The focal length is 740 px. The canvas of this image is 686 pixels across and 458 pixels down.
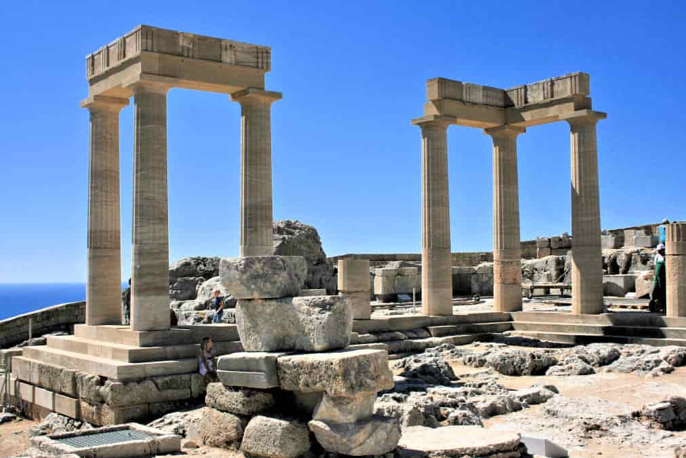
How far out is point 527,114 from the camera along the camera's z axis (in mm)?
23266

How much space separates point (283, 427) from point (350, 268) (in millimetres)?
10955

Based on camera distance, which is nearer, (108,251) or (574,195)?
(108,251)

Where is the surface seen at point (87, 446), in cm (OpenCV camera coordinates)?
(-342, 291, 990)

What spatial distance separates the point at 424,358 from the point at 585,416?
5152mm

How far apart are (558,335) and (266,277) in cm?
1319

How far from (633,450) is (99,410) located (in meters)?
9.64

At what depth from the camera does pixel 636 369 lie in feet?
53.1

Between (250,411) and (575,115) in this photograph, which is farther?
(575,115)

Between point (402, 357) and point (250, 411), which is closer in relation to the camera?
point (250, 411)

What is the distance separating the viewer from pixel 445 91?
22.1m

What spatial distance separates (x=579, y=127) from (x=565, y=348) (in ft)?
21.5

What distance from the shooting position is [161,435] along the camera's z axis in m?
10.5

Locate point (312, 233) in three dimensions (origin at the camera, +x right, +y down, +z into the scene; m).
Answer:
(-1.14, 0.18, 28.02)

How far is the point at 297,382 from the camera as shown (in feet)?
29.3

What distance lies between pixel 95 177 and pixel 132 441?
9.76m

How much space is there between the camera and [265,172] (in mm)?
18016

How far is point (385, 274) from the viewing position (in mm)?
30469

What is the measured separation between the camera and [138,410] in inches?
552

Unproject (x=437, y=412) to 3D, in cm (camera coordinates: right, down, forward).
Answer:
(146, 283, 1143)

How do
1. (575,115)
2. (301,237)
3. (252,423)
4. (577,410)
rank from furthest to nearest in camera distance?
(301,237), (575,115), (577,410), (252,423)

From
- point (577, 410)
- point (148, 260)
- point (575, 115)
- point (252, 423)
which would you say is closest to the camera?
point (252, 423)

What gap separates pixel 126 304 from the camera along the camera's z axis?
85.7ft
